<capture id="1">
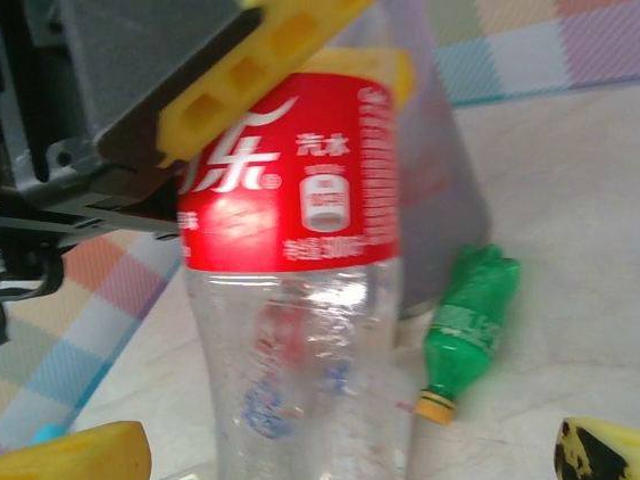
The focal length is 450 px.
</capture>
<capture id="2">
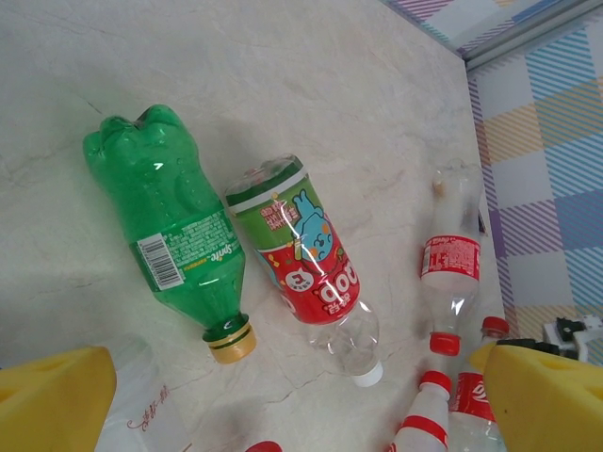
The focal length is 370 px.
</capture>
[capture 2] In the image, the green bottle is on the left.
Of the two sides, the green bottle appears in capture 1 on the right.
